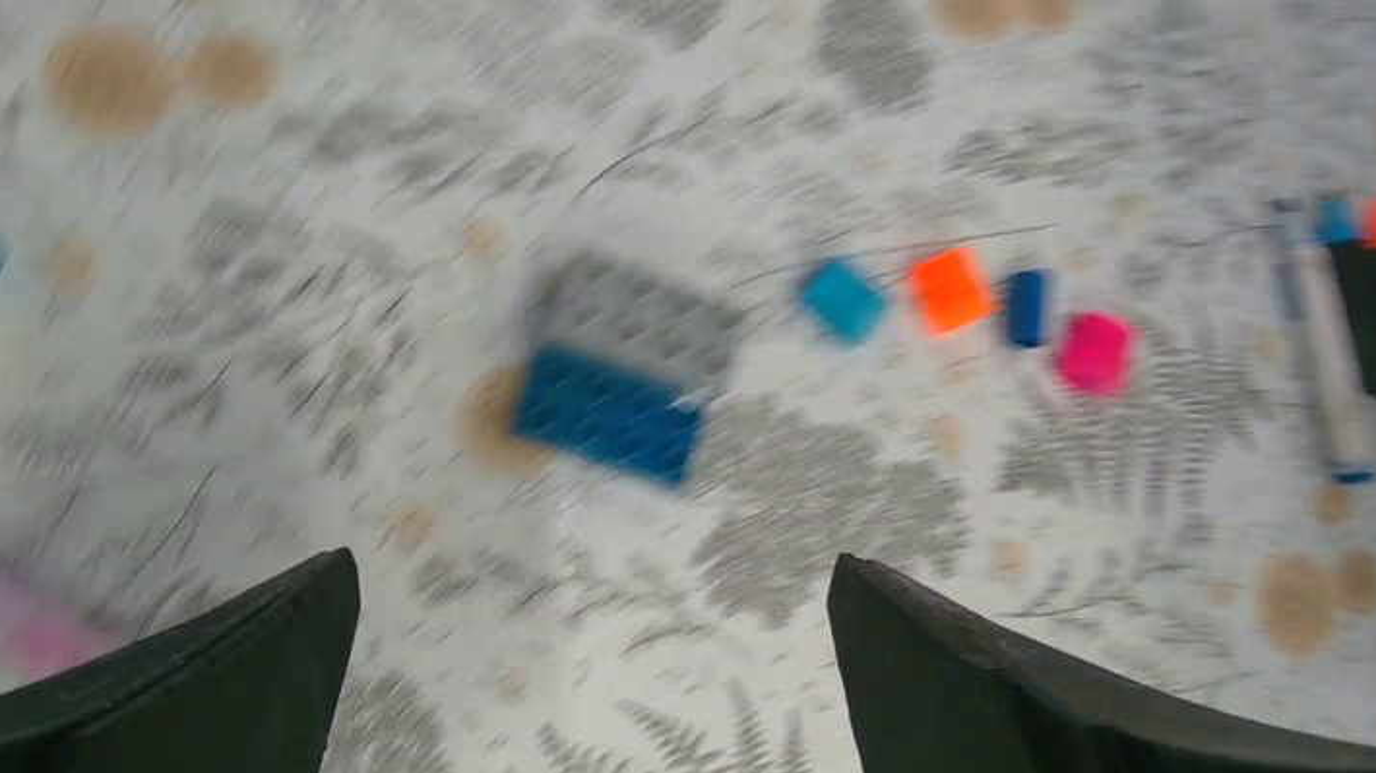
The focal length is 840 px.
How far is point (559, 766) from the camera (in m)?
0.294
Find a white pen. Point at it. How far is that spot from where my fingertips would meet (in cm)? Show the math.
Where the fingertips would meet: pixel (594, 579), depth ~ 14.9 cm
White pen: pixel (1313, 299), depth ~ 38.7 cm
Ahead = object depth - fingertip depth = 38.7 - 14.9 = 23.8 cm
Right of the fingertips ~ 33.4 cm
Down from the fingertips ~ -10.1 cm
Total distance = sqrt(ahead**2 + right**2 + down**2) = sqrt(23.8**2 + 33.4**2 + (-10.1)**2) = 42.2 cm
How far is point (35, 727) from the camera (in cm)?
7.3
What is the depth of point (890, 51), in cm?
36.2
